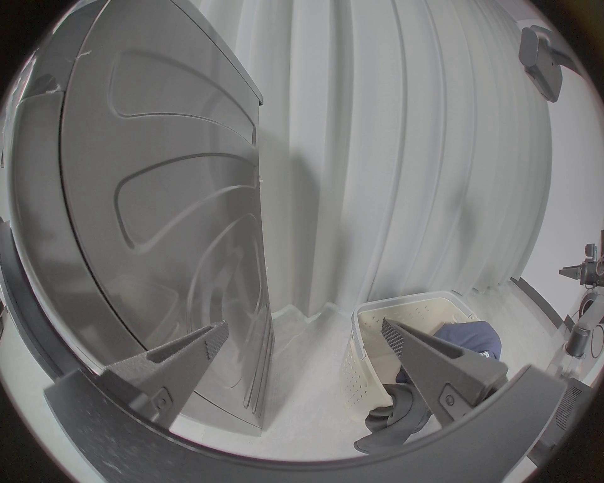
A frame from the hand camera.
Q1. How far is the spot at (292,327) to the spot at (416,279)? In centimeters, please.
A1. 66.2

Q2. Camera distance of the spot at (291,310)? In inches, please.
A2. 31.2

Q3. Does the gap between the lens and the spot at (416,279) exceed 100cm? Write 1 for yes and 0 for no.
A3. 0

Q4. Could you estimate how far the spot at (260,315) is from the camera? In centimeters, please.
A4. 38.5

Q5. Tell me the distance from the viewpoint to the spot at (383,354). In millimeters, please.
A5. 535

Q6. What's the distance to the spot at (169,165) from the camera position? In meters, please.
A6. 0.095

